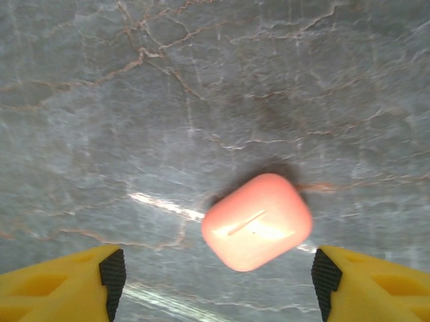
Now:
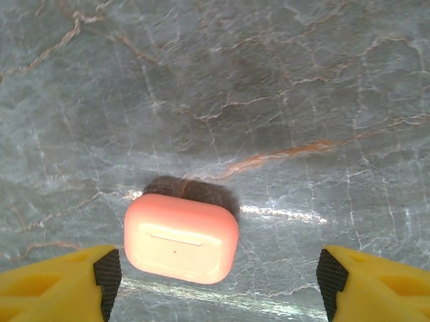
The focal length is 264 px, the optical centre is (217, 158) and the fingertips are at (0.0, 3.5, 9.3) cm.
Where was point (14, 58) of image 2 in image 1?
[84, 74]
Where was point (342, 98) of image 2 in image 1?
[346, 151]
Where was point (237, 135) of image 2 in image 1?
[255, 167]
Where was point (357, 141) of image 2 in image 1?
[353, 188]
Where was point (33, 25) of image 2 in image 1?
[106, 52]
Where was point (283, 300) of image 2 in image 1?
[270, 316]
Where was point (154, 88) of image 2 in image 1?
[193, 117]
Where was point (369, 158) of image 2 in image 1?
[361, 204]
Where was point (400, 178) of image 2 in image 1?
[385, 225]
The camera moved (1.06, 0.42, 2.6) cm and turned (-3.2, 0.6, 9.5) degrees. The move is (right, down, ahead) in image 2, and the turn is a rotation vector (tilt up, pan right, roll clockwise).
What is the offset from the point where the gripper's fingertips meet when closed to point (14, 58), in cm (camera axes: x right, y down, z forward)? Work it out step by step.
Match in image 1: (84, 74)
Lens distortion: small
Without the rotation = (84, 74) rotated by (3.2, -0.6, -9.5) degrees = (65, 81)
Shift in x = 65 - 14 = 51 px
Pixels from centre = 65 - 217 = -152 px
Depth = (focal length * move right - pixels from centre * move ahead) / shift = (264 * 1.06 - (-152) * 2.6) / 51 = (279.84 - (-395.2)) / 51 = 675.04 / 51 = 13.2 cm
Right of the camera ~ -10.3 cm
Down from the camera ~ -5.1 cm
From the fingertips = (right, down, depth) - fingertips = (-10.3, -5.1, 13.2) - (0.0, 3.5, 9.3) = (-10.3, -8.6, 3.9) cm
Between the fingers? no
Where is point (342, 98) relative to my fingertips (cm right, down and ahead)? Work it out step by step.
Match in image 1: (346, 151)
Lens distortion: small, but there's too little parallax to triangulate reliably
Depth ~ 12.0 cm
Right of the camera = (x - centre x) * depth / focal length = (342 - 217) * 12.0 / 264 = 5.7 cm
Down from the camera = (y - centre y) * depth / focal length = (98 - 158) * 12.0 / 264 = -2.7 cm
From the fingertips = (right, down, depth) - fingertips = (5.7, -2.7, 12.0) - (0.0, 3.5, 9.3) = (5.7, -6.2, 2.7) cm
Between the fingers? no
